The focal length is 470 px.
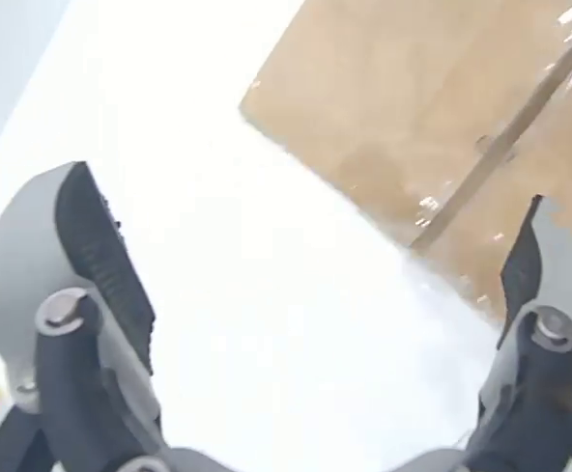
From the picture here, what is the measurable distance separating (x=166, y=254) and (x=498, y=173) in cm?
35.8

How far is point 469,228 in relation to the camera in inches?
7.87

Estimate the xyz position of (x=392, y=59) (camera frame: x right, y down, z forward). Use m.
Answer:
(0.050, -0.083, 0.208)

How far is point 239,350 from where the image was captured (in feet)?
1.485

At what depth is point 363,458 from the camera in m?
0.409

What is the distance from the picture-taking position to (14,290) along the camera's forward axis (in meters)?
0.089

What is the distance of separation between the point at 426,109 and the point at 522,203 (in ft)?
0.194

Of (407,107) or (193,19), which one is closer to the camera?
(407,107)

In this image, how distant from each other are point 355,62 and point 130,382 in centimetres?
18.0

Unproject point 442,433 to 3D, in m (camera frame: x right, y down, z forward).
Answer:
(0.126, 0.160, 0.378)

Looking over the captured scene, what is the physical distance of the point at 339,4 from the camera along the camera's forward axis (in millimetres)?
216

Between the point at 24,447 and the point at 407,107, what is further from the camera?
the point at 407,107

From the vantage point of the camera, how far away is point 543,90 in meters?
0.181

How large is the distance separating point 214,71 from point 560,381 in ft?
1.376

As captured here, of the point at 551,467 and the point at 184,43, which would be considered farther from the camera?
the point at 184,43

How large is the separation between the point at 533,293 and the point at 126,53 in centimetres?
48.6

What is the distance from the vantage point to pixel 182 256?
470 mm

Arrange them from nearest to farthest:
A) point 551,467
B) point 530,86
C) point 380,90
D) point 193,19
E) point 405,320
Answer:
point 551,467 → point 530,86 → point 380,90 → point 405,320 → point 193,19

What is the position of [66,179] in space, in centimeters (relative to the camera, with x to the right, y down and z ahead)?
(-4.8, -1.3, 10.3)

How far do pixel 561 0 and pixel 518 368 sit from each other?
169 mm

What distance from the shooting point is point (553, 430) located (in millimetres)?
71

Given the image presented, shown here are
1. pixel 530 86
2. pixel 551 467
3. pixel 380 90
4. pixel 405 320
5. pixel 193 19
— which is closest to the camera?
pixel 551 467

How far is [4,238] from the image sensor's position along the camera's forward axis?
0.092 meters
